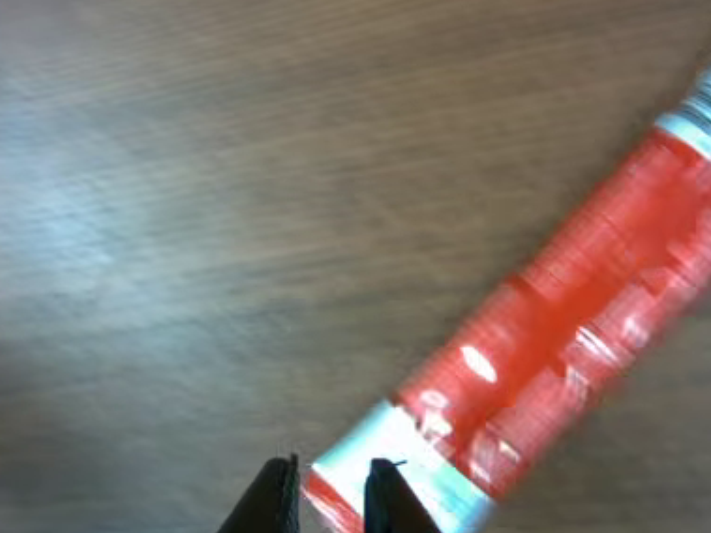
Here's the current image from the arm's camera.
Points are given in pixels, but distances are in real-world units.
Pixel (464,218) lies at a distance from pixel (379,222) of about 2 centimeters.
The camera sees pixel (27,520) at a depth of 16 centimeters.
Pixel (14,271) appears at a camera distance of 16 centimeters.
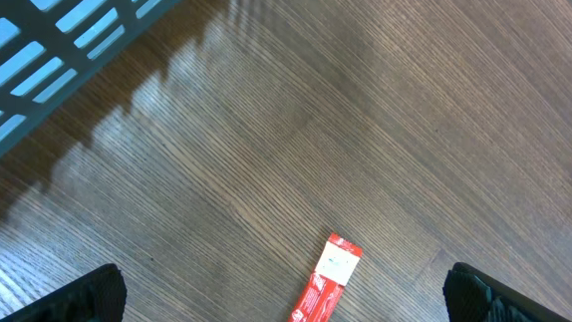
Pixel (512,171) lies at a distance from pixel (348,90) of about 18 centimeters.
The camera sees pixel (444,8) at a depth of 30 centimeters.
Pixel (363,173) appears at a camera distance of 27 centimeters.
